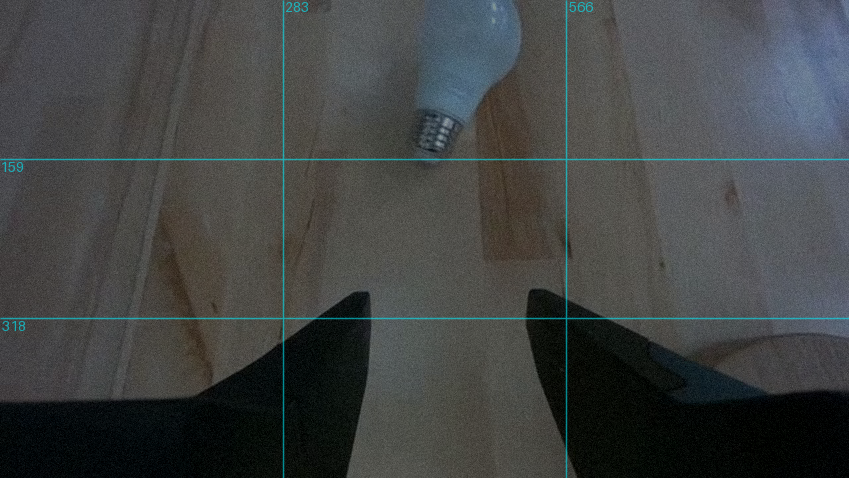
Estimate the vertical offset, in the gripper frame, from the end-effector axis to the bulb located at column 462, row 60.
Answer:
up by 2.4 inches
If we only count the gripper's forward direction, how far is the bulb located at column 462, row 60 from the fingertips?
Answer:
around 5.5 inches
